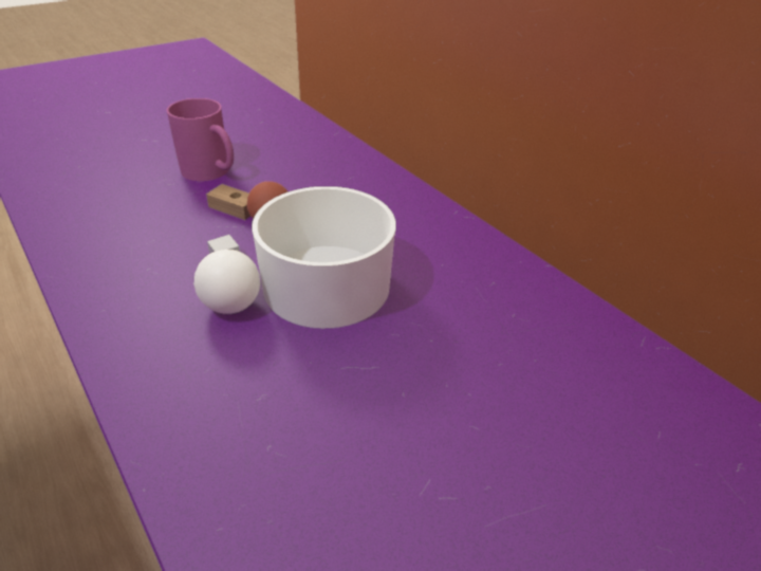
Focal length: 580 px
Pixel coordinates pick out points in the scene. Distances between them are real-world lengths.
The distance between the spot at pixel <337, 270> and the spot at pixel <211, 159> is 36.5 cm.
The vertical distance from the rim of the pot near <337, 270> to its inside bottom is 7.8 cm.
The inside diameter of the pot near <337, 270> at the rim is 13.9 cm.
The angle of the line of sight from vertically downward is 51 degrees.
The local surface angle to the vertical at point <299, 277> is 2 degrees.
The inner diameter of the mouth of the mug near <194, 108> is 6.8 cm.
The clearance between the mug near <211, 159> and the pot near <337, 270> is 18.5 cm.
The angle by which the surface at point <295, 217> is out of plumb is 2 degrees.
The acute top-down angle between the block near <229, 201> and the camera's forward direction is 63 degrees.
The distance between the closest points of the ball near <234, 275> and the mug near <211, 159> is 22.5 cm.
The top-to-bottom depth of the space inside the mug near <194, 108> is 8.9 cm.
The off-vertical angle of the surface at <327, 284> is 2 degrees.
